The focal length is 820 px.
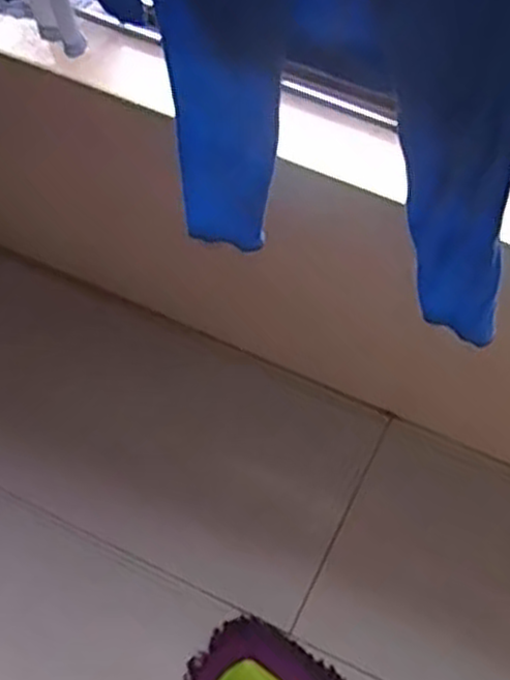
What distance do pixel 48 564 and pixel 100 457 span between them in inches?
8.07

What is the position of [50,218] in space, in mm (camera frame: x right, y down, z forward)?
(-352, -209, 1458)

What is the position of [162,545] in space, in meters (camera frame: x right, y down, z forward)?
(-0.166, 0.375, 1.510)

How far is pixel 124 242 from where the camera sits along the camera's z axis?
1.469 metres

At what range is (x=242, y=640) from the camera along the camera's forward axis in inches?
47.85

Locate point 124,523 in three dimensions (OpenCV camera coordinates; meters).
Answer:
(-0.235, 0.332, 1.509)

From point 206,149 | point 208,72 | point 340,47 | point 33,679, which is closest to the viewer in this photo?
point 340,47

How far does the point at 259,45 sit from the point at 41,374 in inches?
39.08

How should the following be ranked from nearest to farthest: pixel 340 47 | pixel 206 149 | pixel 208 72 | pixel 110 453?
pixel 340 47 < pixel 208 72 < pixel 206 149 < pixel 110 453

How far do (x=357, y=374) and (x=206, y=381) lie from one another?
27.8cm

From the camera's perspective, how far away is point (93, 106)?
130.0cm

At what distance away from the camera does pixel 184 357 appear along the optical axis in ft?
4.993

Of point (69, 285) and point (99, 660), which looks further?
point (69, 285)

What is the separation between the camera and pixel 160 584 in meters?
1.407

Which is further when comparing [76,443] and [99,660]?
[76,443]

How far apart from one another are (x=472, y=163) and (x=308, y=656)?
2.730 feet

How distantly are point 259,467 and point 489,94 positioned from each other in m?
0.999

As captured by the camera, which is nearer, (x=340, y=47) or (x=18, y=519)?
(x=340, y=47)

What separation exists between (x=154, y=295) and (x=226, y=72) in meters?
0.808

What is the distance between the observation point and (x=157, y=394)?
1528 millimetres

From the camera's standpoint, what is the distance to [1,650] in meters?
1.377

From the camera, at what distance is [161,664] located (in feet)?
4.382

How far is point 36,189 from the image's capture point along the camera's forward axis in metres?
1.424
